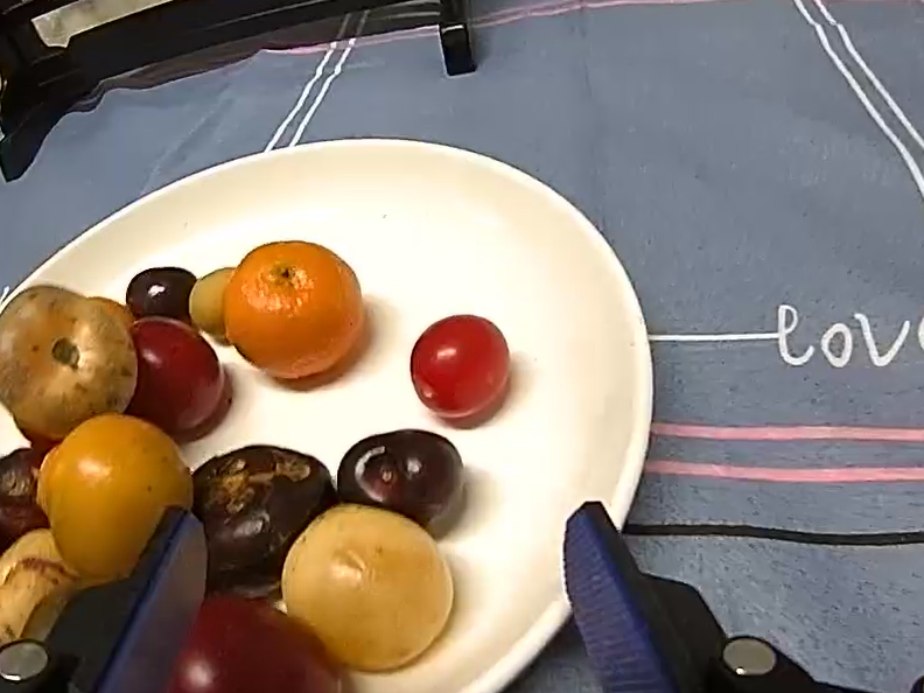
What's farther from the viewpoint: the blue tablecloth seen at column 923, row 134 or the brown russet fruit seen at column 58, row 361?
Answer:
blue tablecloth
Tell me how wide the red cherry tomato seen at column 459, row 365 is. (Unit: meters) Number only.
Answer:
0.029
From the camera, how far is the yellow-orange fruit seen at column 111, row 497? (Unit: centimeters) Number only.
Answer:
15.7
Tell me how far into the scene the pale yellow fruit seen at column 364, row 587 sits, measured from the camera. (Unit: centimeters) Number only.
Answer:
14.6
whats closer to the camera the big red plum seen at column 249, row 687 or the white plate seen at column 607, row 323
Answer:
big red plum
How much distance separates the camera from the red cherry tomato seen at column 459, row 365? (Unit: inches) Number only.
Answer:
7.8
